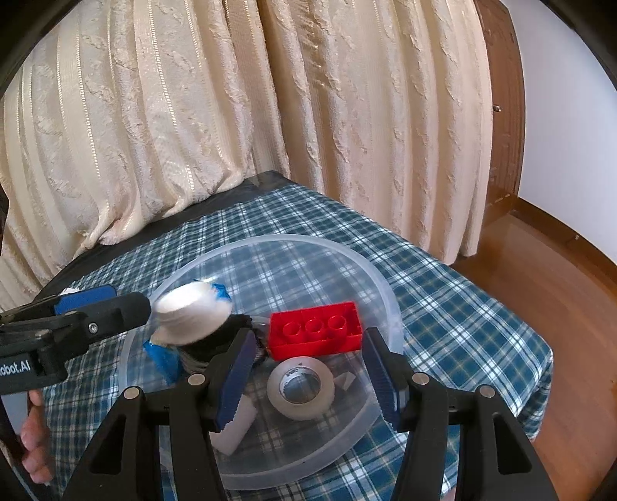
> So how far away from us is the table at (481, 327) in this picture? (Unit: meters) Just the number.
0.142
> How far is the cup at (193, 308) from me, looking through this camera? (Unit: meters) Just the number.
0.158
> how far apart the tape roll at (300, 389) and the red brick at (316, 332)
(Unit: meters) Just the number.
0.040
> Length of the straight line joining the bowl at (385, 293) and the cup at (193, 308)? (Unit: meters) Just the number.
0.136
